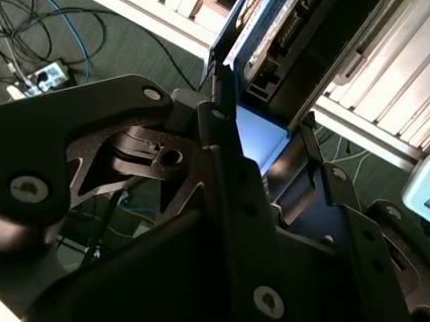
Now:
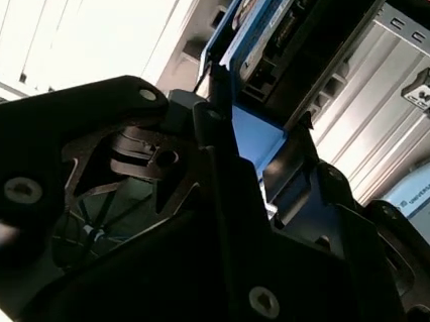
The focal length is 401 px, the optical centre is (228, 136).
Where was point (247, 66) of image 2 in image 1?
moved
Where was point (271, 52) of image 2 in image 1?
moved
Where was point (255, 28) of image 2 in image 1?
moved
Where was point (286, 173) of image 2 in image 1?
moved
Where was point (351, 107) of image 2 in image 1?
out of view
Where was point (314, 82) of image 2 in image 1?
moved
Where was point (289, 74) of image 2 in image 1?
moved
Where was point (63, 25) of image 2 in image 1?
out of view
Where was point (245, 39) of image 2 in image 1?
moved
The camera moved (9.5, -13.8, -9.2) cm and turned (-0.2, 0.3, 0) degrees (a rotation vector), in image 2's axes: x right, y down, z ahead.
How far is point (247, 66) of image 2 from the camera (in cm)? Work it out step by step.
Match in image 1: it moved, so can't triangulate
Depth by eye ≈ 14.6 cm
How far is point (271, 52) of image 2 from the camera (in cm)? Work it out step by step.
Match in image 1: it moved, so can't triangulate
Depth by eye ≈ 13.9 cm
